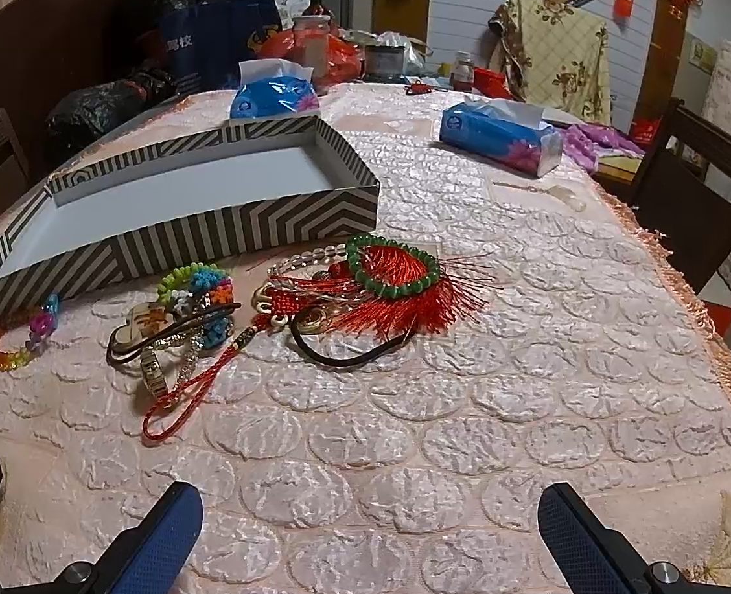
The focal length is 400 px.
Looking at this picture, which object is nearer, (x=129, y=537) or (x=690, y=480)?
(x=129, y=537)

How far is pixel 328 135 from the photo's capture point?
0.388 m

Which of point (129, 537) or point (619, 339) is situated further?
point (619, 339)

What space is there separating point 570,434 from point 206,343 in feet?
0.607

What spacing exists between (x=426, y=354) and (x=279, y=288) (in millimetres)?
90

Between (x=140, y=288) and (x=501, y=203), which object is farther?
(x=501, y=203)

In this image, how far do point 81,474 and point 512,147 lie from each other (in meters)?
0.481

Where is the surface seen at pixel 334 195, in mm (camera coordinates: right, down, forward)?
(-20, -66, 254)

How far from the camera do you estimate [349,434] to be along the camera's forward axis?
6.32 inches

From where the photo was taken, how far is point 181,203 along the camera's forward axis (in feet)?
1.083

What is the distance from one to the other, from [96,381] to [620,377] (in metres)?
0.290

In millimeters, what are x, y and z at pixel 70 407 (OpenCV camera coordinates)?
(-156, 50, 164)

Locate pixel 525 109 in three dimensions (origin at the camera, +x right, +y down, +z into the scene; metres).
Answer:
(0.184, -0.229, 0.411)

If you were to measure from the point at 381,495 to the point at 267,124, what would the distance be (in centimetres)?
40.3

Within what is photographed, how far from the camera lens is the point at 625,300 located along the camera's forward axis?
0.811 ft

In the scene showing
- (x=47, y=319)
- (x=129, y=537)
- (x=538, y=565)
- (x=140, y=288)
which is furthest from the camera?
(x=140, y=288)

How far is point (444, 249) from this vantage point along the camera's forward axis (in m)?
0.277

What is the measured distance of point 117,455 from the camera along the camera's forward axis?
145mm

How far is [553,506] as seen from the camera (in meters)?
0.091

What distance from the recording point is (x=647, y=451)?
153 millimetres

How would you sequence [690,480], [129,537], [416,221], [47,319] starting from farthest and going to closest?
[416,221] → [47,319] → [690,480] → [129,537]

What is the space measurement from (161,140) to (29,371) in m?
0.462

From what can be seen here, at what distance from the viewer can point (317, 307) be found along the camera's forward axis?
0.714ft
